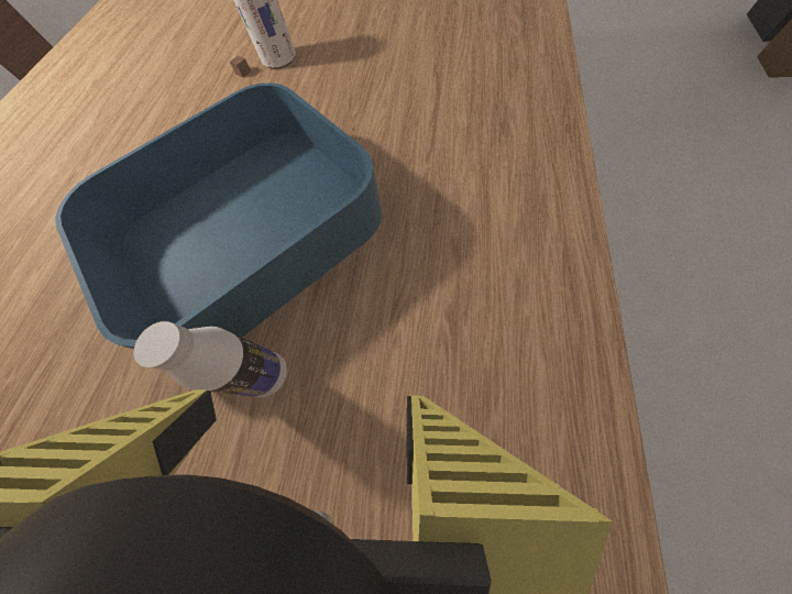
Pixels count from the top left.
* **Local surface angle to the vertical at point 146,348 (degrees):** 90
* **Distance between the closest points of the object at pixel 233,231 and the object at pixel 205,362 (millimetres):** 30
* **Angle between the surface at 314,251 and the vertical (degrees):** 0
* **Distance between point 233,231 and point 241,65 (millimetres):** 361
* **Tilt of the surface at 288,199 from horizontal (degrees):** 0
